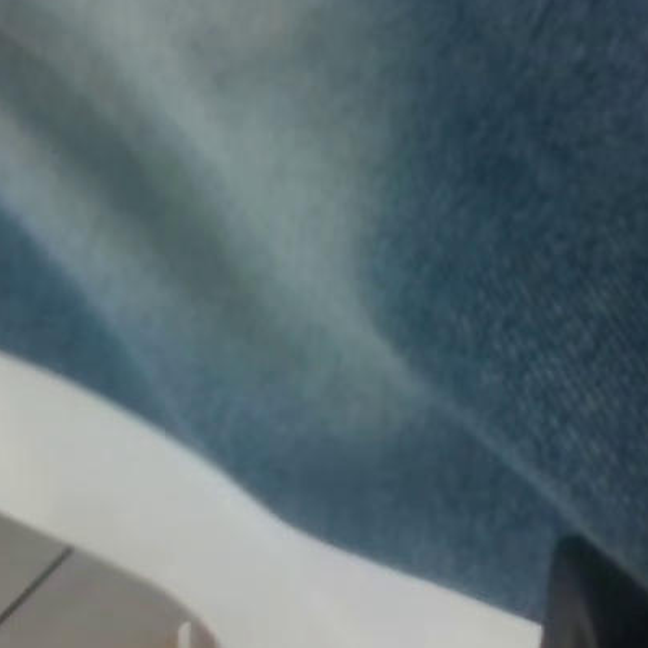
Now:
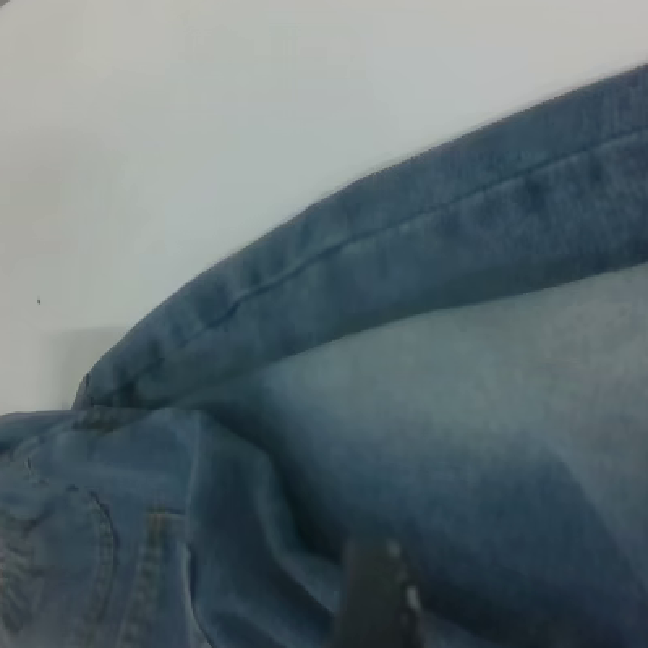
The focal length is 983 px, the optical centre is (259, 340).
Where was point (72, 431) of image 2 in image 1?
out of view
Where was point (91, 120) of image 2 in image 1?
out of view
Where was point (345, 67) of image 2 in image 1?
out of view
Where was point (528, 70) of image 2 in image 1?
out of view
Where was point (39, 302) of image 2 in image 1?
out of view
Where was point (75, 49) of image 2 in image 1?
out of view
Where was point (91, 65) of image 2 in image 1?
out of view
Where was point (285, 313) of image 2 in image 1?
out of view
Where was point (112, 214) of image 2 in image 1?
out of view
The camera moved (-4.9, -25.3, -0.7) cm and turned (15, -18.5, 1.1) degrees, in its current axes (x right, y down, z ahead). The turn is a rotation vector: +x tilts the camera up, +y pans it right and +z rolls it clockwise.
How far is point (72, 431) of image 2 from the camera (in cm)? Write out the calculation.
Same point in image 1: out of view, so can't triangulate
Depth by eye ≈ 36.6 cm
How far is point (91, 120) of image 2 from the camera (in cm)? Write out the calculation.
Same point in image 1: out of view, so can't triangulate
Depth by eye ≈ 45.7 cm
